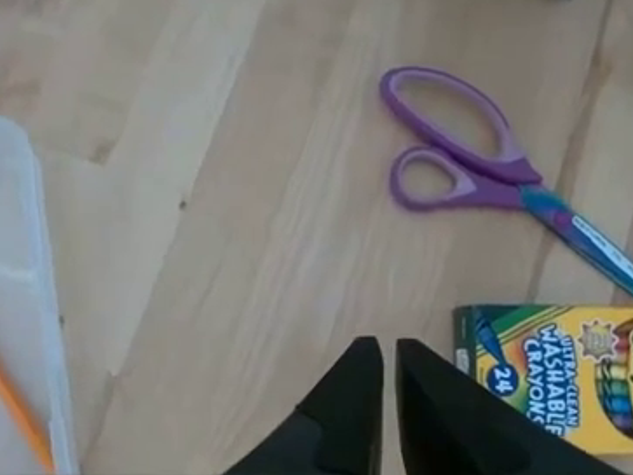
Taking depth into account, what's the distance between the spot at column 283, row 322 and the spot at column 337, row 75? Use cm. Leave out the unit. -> 13.8
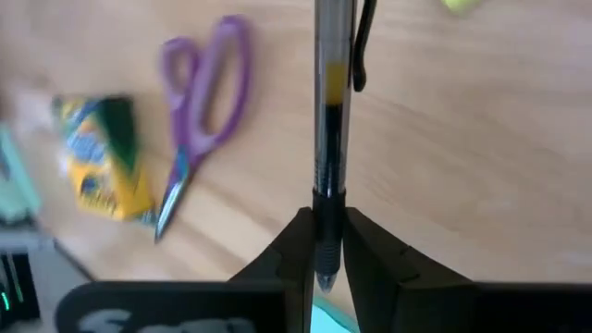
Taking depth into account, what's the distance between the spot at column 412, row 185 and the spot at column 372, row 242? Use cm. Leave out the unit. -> 7.8
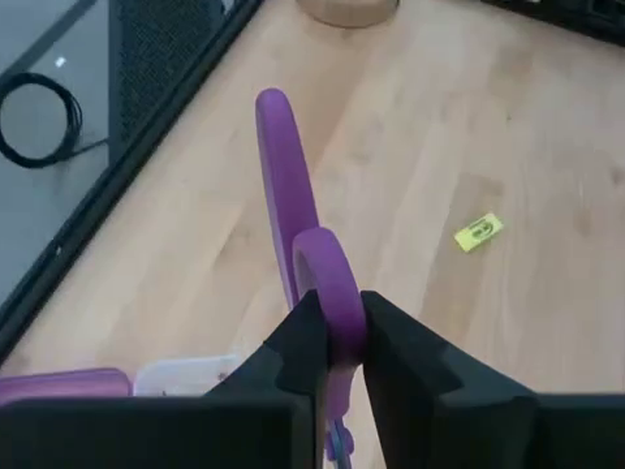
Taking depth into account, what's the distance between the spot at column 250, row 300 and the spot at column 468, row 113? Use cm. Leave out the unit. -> 32.4
